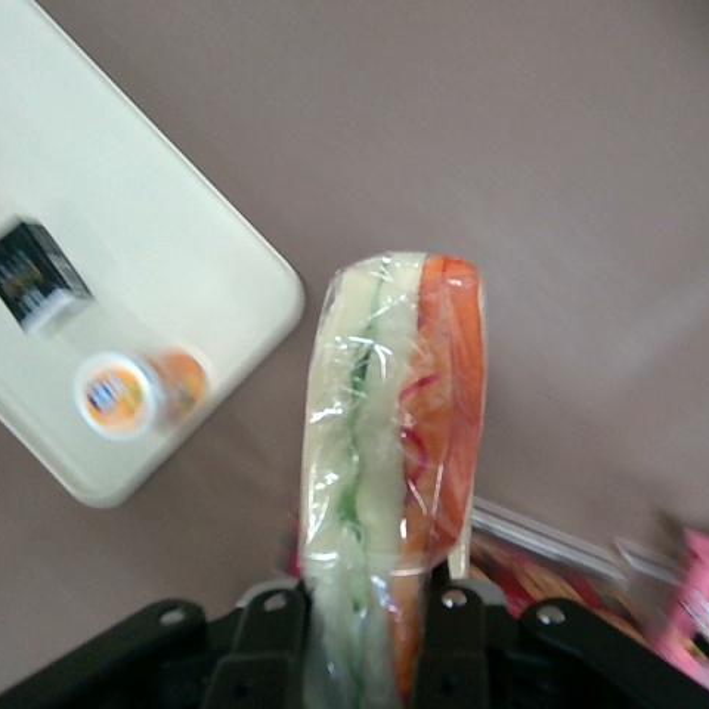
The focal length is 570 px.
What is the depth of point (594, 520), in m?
0.447
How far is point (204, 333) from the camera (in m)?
0.459
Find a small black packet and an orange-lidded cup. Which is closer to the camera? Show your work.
Small black packet: at (31, 275), depth ≈ 43.8 cm
Orange-lidded cup: at (124, 396), depth ≈ 38.3 cm
Comparison: 38.3 < 43.8
Closer: orange-lidded cup
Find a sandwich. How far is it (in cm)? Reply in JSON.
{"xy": [390, 443], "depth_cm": 14.9}
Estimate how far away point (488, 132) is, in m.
0.431
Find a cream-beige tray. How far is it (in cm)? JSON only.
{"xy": [108, 251], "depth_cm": 46.1}
